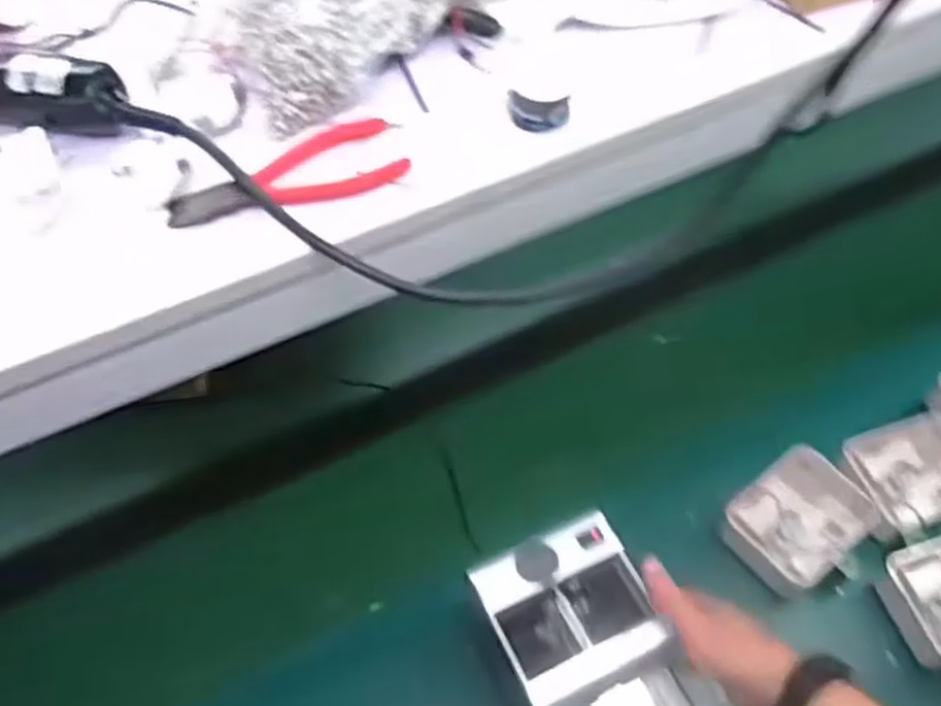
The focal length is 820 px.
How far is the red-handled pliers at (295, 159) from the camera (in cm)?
45.2
